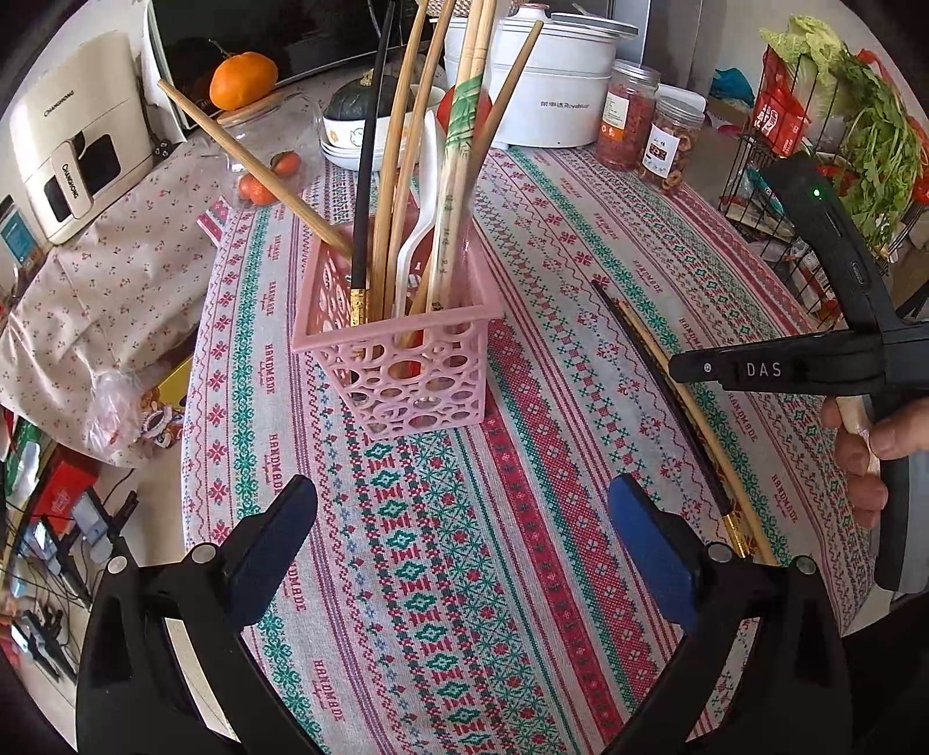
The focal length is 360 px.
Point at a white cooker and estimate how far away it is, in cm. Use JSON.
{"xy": [556, 105], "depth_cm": 31.0}
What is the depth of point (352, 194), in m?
0.334
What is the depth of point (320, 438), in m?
0.206
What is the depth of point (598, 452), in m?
0.197
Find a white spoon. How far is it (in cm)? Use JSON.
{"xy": [434, 140], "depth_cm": 12.0}
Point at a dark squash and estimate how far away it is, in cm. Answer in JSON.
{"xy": [349, 103], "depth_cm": 28.6}
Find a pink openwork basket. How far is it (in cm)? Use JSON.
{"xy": [395, 389], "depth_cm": 16.6}
